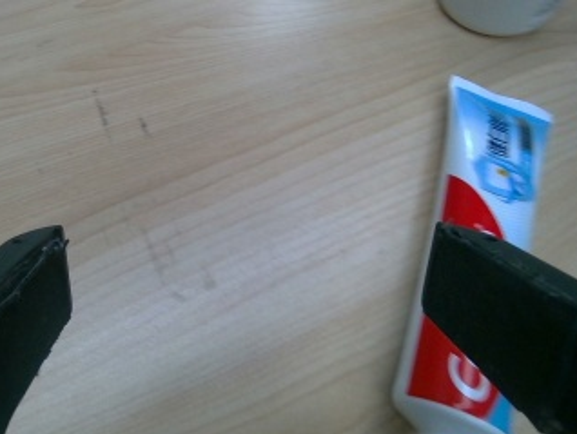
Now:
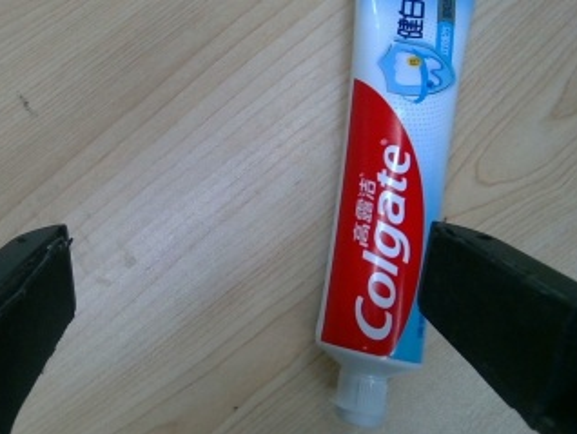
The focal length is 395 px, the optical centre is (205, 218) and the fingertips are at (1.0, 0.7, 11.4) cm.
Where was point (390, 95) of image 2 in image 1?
[482, 191]
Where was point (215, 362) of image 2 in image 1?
[276, 405]
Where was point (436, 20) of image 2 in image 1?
[518, 148]
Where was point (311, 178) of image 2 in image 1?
[393, 251]
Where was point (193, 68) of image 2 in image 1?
[300, 136]
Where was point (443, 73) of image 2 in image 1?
[526, 187]
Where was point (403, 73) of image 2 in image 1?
[494, 178]
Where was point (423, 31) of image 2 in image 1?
[509, 153]
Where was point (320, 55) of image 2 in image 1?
[411, 154]
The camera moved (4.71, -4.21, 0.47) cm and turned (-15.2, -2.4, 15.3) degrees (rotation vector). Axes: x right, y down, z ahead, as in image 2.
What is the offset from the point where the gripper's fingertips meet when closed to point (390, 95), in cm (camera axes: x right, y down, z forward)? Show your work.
Match in image 1: (482, 191)
Lens distortion: small
Corrected for the turn = (482, 191) rotated by (15.2, 2.4, -15.3) degrees = (498, -6)
Disparity in x = 498 - 390 = 108 px
Pixels from centre = 498 - 205 = 293 px
Depth = (focal length · move right - pixels from centre · move ahead) / disparity = (395 · 4.71 - 293 · 0.47) / 108 = (1860.45 - 137.71) / 108 = 1722.74 / 108 = 16.0 cm
Right of the camera = (x - centre x) · depth / focal length = (390 - 205) · 16.0 / 395 = 7.5 cm
Down from the camera = (y - centre y) · depth / focal length = (95 - 218) · 16.0 / 395 = -5.0 cm
From the fingertips = (right, down, depth) - fingertips = (7.5, -5.0, 16.0) - (1.0, 0.7, 11.4) = (6.5, -5.7, 4.6) cm
Is that point where the fingertips would close? no
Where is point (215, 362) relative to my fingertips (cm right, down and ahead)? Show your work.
Match in image 1: (276, 405)
Lens distortion: small
Corrected for the turn = (276, 405) rotated by (15.2, 2.4, -15.3) degrees = (318, 266)
Disparity in x = 318 - 215 = 103 px
Pixels from centre = 318 - 205 = 113 px
Depth = (focal length · move right - pixels from centre · move ahead) / disparity = (395 · 4.71 - 113 · 0.47) / 103 = (1860.45 - 53.11) / 103 = 1807.34 / 103 = 17.5 cm
Right of the camera = (x - centre x) · depth / focal length = (215 - 205) · 17.5 / 395 = 0.4 cm
Down from the camera = (y - centre y) · depth / focal length = (362 - 218) · 17.5 / 395 = 6.4 cm
From the fingertips = (right, down, depth) - fingertips = (0.4, 6.4, 17.5) - (1.0, 0.7, 11.4) = (-0.6, 5.7, 6.1) cm
Is that point where the fingertips would close? no
